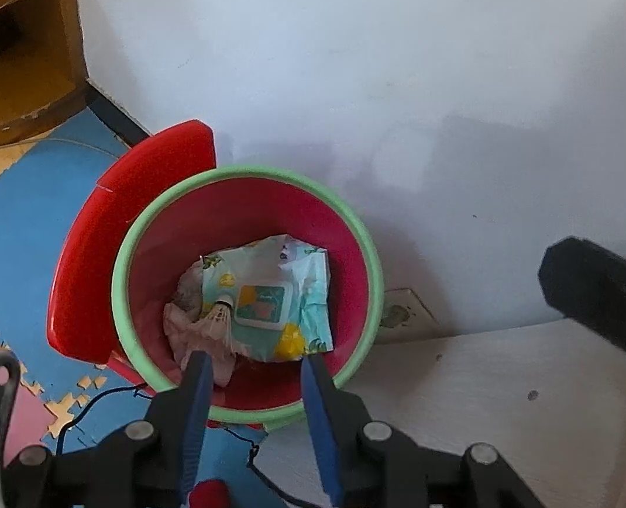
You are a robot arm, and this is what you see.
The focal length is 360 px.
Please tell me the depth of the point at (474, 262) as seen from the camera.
Roughly 16.8 inches from the viewpoint.
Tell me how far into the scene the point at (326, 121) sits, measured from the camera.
I'd say 16.2 inches.
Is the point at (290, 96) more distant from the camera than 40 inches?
no
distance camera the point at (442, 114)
Looks like 12.4 inches.
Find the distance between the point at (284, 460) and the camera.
Looks like 23.6 inches.
